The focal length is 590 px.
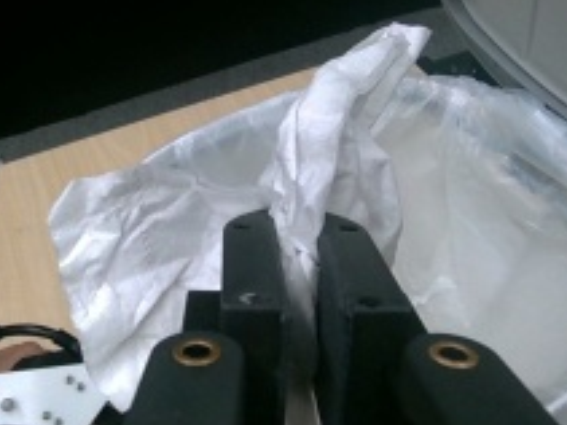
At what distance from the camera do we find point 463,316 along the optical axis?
0.342 metres

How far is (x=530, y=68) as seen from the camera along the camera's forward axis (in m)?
0.274

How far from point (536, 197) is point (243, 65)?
1.373 meters

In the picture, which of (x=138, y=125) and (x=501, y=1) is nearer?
(x=501, y=1)

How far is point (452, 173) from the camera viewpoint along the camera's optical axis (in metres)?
0.308

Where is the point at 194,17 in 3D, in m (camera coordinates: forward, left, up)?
(1.358, 0.210, 0.458)

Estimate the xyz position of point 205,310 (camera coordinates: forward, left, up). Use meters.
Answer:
(0.086, 0.012, -0.014)

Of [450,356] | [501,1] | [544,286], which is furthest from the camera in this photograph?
[544,286]

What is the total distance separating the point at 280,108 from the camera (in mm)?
294

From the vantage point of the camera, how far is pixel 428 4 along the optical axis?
171.3 cm

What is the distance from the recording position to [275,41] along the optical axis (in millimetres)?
1543

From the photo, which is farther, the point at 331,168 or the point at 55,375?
the point at 55,375

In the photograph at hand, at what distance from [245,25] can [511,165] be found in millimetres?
1268

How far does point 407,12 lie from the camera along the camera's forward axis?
5.564 ft

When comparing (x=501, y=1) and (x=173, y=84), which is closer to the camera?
(x=501, y=1)

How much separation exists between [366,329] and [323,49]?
162.1 cm

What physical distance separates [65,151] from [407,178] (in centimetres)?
40.9

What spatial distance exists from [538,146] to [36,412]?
0.271 meters

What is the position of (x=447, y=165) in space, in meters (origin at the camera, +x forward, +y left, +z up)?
(0.309, -0.083, 0.024)

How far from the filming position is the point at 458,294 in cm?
34.4

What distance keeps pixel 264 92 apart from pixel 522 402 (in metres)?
0.652

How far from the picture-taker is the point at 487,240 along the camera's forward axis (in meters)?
0.305

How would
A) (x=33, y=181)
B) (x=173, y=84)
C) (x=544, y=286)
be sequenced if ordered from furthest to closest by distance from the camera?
(x=173, y=84), (x=33, y=181), (x=544, y=286)
